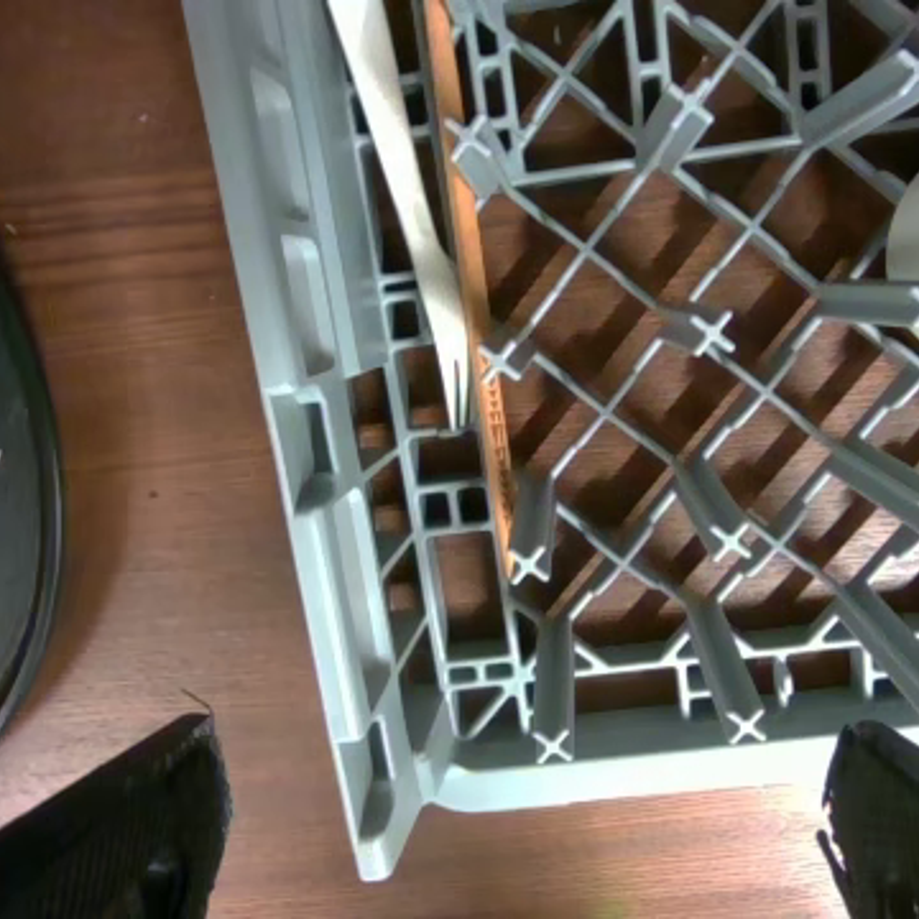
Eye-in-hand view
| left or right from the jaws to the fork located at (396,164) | left |
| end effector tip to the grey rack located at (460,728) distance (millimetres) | 232 |
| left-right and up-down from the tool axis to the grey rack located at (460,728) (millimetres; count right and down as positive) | -27, 153 |
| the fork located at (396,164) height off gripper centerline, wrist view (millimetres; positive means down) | -47 |
